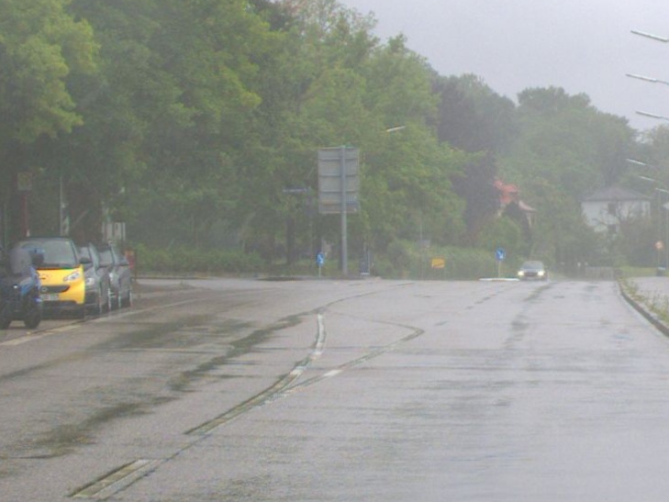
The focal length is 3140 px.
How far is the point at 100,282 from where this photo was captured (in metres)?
58.0

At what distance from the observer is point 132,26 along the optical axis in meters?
72.0

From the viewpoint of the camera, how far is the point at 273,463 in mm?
20500

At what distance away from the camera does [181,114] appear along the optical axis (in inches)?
3010

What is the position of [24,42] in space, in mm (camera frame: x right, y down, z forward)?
(-6337, -4242, 65001)

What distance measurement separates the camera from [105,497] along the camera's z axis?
17.9 m

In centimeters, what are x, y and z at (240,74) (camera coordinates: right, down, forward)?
(-230, -433, 7805)

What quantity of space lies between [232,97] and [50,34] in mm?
12377

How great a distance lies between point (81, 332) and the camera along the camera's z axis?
57.9 metres

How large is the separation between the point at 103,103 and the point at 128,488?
53238 mm

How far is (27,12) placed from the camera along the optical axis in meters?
65.6

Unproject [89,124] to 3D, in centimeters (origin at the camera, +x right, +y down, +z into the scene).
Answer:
(-550, -282, 7112)

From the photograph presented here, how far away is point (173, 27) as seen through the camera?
244 feet

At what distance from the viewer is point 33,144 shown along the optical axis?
78.8m
